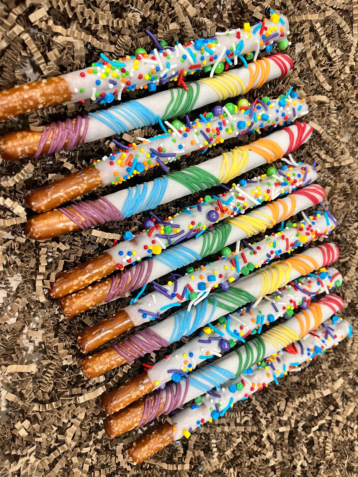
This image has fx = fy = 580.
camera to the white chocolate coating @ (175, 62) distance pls Estimated at 361 millimeters.
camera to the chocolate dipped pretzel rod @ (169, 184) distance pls Estimated at 369 millimeters.
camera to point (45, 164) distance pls Estimated at 359 millimeters.
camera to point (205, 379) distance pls Estimated at 392 millimeters.
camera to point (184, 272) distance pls Estimated at 401 millimeters.
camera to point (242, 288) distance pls Estimated at 397 millimeters.
